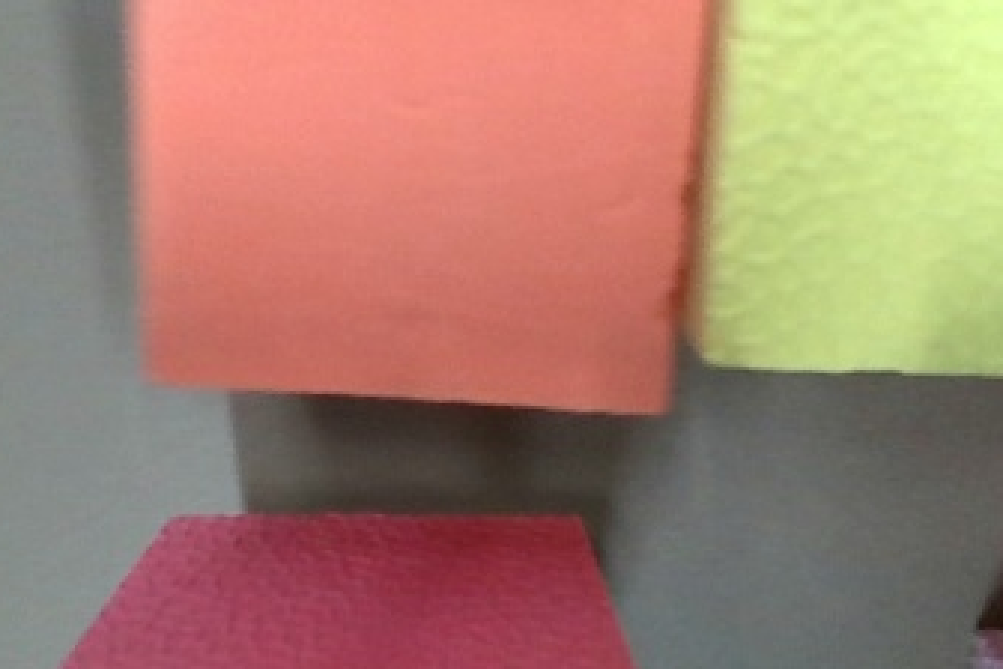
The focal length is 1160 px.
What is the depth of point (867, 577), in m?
0.200
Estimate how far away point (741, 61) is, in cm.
11.0
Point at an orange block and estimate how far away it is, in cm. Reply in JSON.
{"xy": [416, 34], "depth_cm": 11.4}
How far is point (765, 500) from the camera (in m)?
0.196
